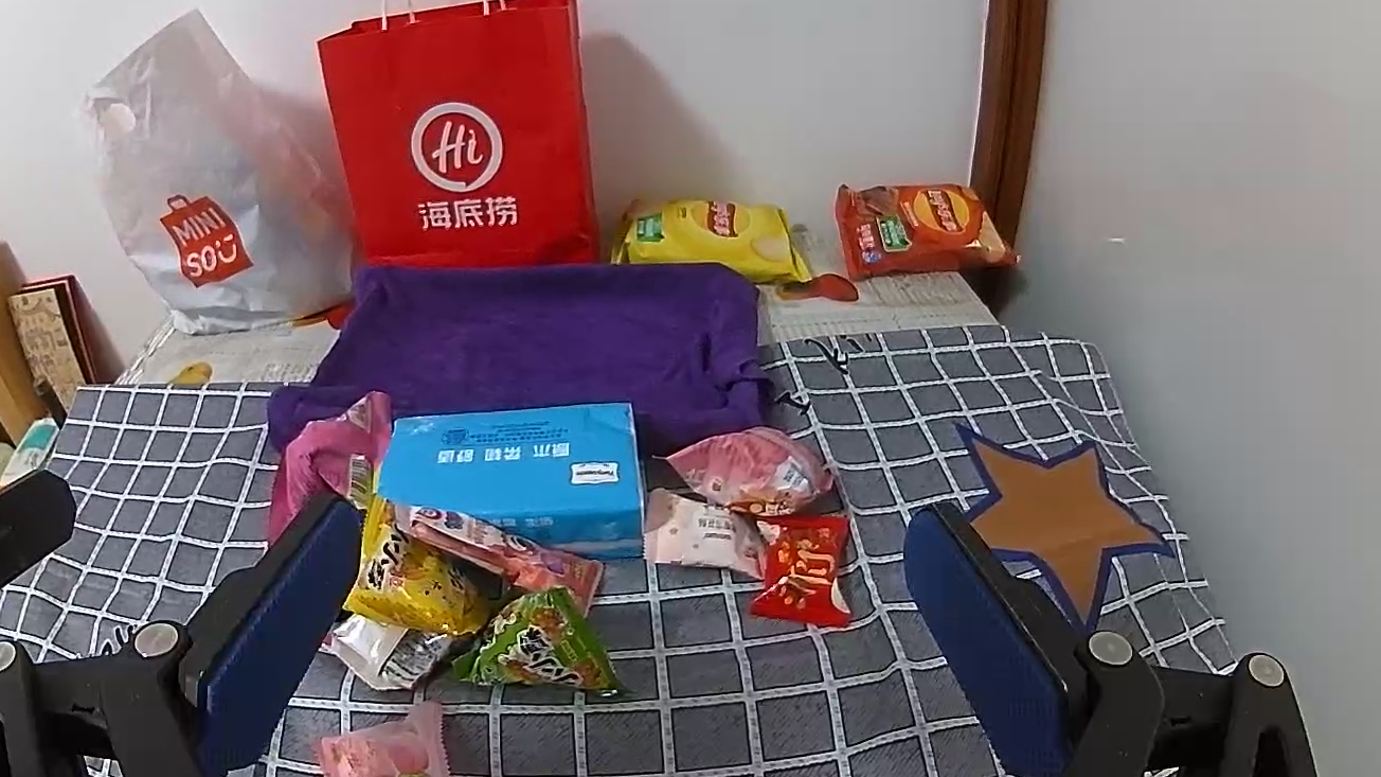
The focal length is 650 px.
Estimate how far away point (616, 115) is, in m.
0.660
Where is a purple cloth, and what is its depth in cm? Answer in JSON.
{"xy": [668, 339], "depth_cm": 54.4}
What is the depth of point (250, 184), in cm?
51.3
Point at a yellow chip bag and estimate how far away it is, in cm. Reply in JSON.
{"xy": [685, 230], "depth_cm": 62.8}
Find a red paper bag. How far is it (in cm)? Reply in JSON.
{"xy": [462, 129], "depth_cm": 54.0}
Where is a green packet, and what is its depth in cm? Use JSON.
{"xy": [539, 641], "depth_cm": 27.6}
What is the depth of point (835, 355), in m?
0.514
